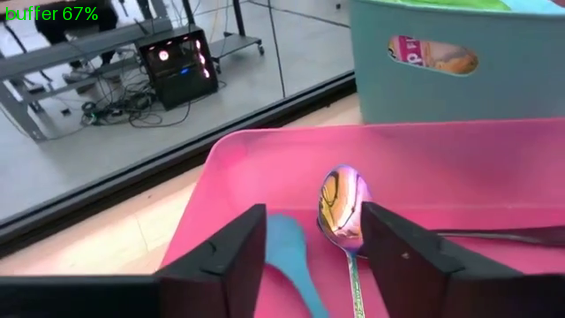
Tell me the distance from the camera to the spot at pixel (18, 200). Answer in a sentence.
The spot at pixel (18, 200) sits about 61.6 inches away.
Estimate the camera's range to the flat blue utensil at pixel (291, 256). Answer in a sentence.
Its depth is about 6.9 inches.
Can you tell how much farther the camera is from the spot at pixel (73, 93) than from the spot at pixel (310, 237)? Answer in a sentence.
It's 91.0 inches deeper.
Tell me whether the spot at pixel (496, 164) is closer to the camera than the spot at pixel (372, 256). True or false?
false
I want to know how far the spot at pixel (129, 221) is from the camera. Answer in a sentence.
It's 9.2 inches away.
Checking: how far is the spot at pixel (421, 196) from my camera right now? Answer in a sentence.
The depth is 8.2 inches.
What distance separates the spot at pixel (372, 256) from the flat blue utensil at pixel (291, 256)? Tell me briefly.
approx 3.5 inches
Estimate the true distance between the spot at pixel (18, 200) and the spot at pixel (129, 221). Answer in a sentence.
I get 74.5 inches.
